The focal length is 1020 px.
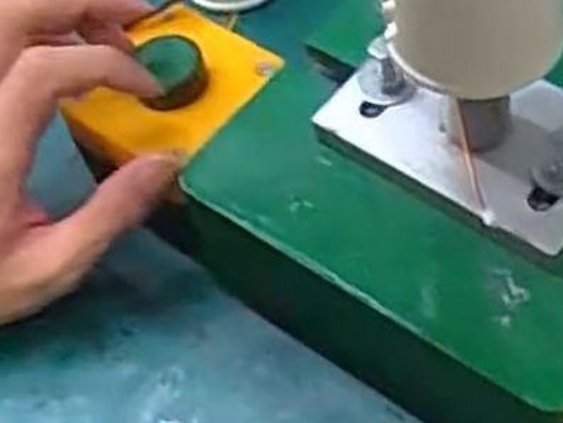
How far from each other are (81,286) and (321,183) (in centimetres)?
11.9

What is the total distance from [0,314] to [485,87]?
201 millimetres

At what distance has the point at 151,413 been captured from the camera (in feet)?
1.26

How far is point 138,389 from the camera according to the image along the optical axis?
1.282 ft

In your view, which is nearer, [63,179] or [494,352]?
[494,352]

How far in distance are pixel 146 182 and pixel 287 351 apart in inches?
3.23

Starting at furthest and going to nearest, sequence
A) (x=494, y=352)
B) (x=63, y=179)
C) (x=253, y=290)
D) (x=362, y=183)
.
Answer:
(x=63, y=179)
(x=253, y=290)
(x=362, y=183)
(x=494, y=352)

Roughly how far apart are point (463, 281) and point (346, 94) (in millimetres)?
83

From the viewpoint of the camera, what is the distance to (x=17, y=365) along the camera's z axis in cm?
40.9

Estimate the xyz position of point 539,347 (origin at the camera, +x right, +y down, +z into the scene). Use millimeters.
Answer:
(80, 42, 309)

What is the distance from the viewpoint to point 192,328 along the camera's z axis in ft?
1.31

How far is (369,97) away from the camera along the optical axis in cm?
36.0

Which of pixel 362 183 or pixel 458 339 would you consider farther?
pixel 362 183

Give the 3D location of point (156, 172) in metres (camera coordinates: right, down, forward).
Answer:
(-0.044, -0.014, 0.372)

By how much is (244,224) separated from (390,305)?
0.201 feet

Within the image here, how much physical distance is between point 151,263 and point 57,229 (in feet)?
0.16

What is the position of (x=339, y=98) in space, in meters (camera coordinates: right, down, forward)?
(0.021, -0.040, 0.363)

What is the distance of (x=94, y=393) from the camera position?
15.48 inches

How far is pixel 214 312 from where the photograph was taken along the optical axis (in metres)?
0.40

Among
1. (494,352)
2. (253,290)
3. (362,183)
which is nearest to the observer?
(494,352)

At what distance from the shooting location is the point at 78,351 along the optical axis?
406 millimetres

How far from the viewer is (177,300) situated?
0.41 metres

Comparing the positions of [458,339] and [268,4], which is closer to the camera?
[458,339]
